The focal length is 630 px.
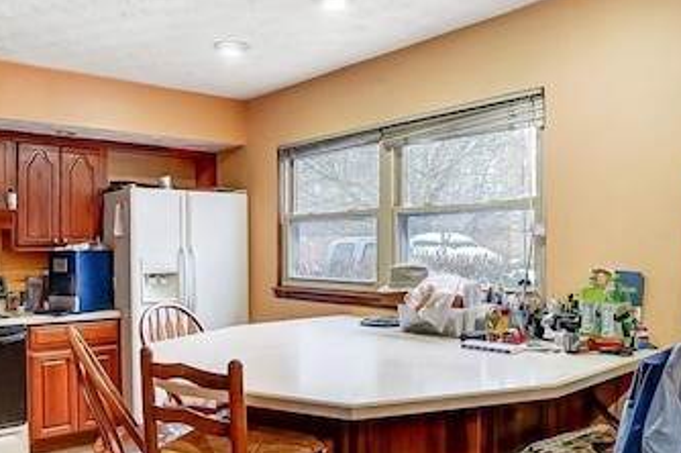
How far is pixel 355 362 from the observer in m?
2.24

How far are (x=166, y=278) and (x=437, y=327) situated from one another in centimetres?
227

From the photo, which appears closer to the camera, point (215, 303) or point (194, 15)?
point (194, 15)

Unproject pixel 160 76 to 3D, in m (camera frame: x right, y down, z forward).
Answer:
(-1.17, -0.97, 4.14)

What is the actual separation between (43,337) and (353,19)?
274 cm

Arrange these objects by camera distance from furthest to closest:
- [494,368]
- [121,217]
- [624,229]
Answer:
[121,217]
[624,229]
[494,368]

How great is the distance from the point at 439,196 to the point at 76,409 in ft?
8.96

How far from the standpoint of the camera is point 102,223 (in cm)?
454

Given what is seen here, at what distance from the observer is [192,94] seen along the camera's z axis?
456cm

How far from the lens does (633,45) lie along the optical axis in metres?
2.58

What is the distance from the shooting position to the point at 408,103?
3546 millimetres

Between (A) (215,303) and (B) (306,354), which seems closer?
(B) (306,354)

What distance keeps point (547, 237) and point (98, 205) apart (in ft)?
10.5

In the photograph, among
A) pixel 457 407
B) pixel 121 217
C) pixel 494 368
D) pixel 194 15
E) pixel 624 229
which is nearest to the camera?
pixel 457 407

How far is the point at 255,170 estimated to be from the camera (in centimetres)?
473

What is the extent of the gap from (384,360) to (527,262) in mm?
1077

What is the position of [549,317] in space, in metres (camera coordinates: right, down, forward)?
(0.90, 0.39, 2.68)

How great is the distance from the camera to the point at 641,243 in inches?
99.4

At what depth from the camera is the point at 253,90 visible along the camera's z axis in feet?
14.8

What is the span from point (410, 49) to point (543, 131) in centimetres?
100

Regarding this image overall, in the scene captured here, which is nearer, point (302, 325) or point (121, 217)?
point (302, 325)

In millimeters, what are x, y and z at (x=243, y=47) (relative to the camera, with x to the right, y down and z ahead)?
(-538, -988, 3542)

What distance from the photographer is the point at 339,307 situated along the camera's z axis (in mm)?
3942
